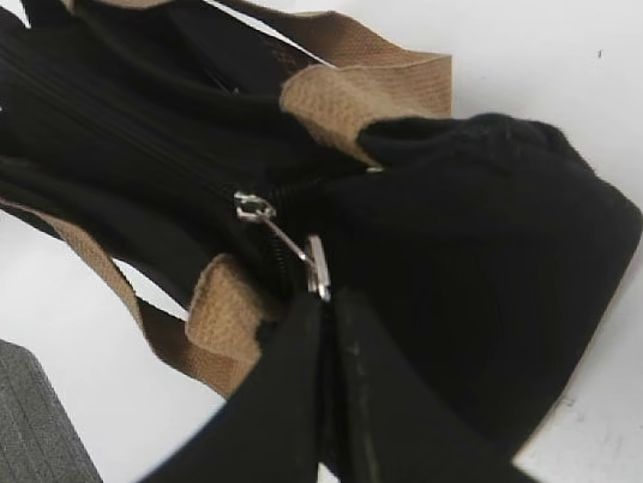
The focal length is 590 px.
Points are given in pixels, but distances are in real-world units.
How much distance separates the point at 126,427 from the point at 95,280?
0.105 m

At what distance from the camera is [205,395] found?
1.167 ft

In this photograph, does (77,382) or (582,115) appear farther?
(77,382)

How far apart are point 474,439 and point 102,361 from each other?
37.3 centimetres

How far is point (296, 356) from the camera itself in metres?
0.092

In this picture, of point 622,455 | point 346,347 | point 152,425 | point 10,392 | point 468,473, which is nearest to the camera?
point 468,473

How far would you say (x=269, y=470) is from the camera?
6.5cm

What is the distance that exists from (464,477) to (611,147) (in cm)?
24.8

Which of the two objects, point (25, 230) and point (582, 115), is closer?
point (582, 115)

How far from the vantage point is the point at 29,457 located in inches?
51.15

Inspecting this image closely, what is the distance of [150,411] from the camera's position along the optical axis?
1.227ft

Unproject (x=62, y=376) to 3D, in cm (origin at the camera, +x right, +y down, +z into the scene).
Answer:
(-17.8, 9.3, 41.8)

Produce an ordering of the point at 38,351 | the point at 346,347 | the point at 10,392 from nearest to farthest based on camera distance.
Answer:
1. the point at 346,347
2. the point at 38,351
3. the point at 10,392

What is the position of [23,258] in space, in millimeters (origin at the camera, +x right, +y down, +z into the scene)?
(-230, 13, 465)

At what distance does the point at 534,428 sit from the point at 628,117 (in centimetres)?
14.7

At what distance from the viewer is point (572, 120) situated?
0.923ft

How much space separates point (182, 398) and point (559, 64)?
0.928 ft

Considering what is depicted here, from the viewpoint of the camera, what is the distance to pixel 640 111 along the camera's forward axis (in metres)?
0.267

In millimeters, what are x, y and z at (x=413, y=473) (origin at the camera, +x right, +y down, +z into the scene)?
(10, 25, 64)

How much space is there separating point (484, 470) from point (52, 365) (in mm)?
419

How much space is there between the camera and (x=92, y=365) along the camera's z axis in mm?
406

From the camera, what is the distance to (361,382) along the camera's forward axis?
0.085 m

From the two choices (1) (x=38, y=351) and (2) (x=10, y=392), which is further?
(2) (x=10, y=392)
